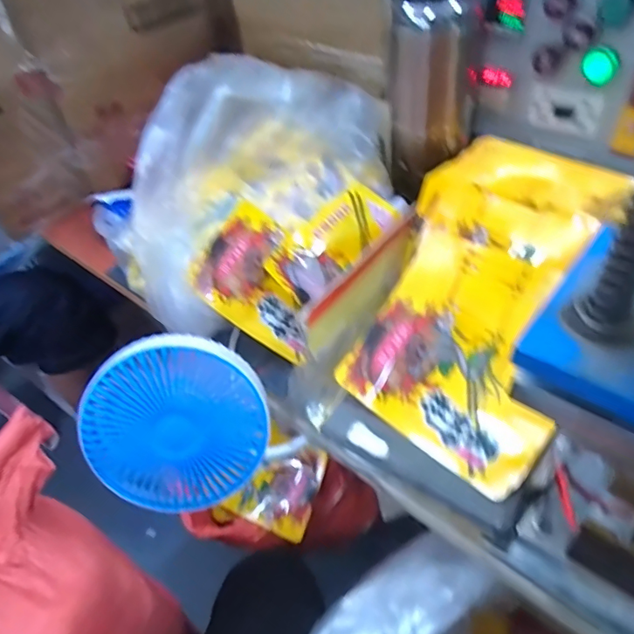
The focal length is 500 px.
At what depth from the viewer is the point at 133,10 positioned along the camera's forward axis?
27.86 inches

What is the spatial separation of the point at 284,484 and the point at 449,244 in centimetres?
38.5

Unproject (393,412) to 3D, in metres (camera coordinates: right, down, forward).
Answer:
(0.070, 0.087, 0.456)

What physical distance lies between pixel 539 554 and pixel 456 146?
1.376 ft

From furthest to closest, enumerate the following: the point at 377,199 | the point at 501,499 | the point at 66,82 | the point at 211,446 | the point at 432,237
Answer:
1. the point at 66,82
2. the point at 377,199
3. the point at 432,237
4. the point at 211,446
5. the point at 501,499

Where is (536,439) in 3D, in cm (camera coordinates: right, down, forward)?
(17.9, 10.0, 40.8)

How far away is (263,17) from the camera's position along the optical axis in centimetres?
67.1

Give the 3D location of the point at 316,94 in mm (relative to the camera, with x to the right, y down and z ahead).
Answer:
(-1, -259, 585)

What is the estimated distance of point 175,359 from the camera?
0.438 meters

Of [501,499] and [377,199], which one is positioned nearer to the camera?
[501,499]

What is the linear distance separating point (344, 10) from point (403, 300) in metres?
0.431

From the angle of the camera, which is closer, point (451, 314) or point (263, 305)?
point (451, 314)

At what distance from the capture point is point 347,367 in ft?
1.548

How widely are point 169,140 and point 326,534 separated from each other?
56.5 centimetres

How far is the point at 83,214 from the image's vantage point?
0.858 metres

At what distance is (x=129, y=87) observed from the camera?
792mm

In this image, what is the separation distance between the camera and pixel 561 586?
38.0 centimetres

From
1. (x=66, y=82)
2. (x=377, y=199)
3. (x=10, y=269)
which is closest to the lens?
(x=377, y=199)

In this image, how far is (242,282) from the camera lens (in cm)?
54.6

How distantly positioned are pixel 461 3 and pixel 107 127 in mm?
566

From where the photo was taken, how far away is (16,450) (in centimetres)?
37.9

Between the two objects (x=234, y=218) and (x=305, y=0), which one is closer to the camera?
(x=234, y=218)

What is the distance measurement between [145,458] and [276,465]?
0.821 feet
